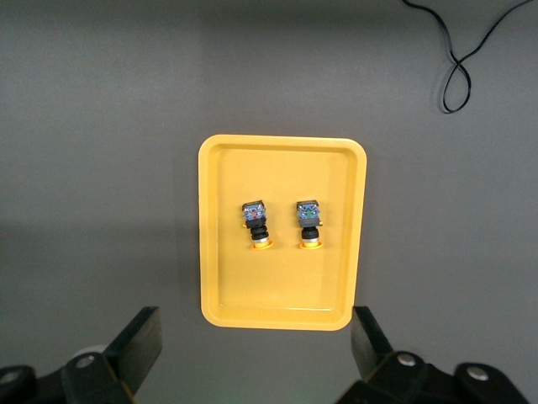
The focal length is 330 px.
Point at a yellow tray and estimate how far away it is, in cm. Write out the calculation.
Location: (287, 286)
Edges: (276, 327), (283, 137)
Apparent span = sqrt((283 - 276)**2 + (327 - 137)**2) = 190 px
Real span ~ 33.0 cm
Distance from the camera = focal length * real span / apparent span = 330 * 33.0 / 190 = 57.3 cm
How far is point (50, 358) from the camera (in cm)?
62.9
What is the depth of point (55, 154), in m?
0.545
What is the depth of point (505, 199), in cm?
54.0
